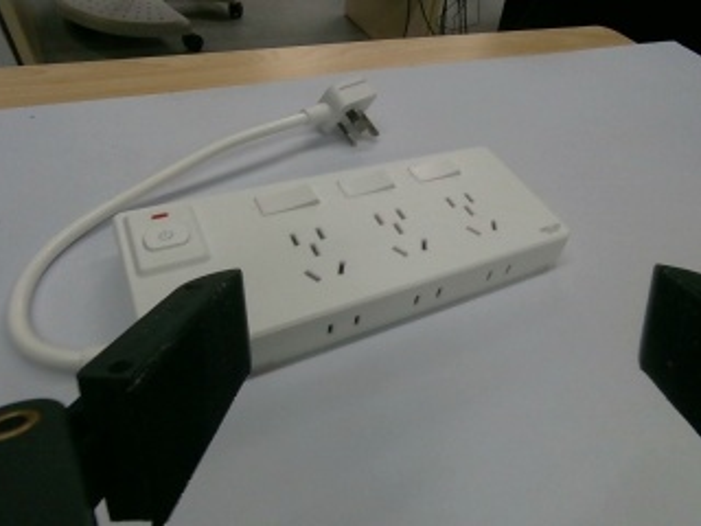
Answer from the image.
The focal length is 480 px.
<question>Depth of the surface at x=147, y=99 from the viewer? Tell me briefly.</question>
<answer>The surface at x=147, y=99 sits 332 mm from the camera.</answer>
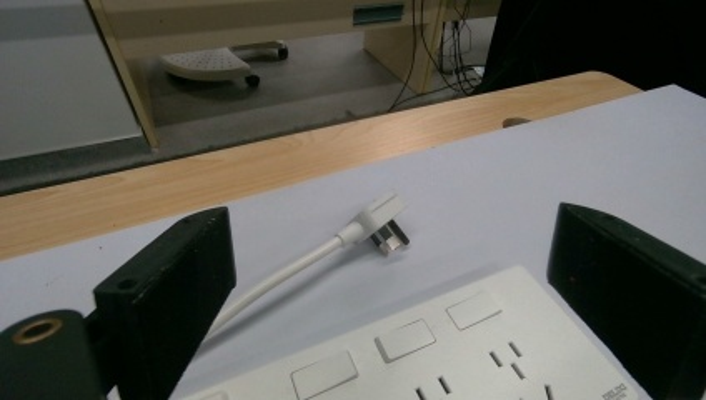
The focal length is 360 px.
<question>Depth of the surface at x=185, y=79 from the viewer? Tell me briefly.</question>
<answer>The surface at x=185, y=79 sits 1713 mm from the camera.</answer>
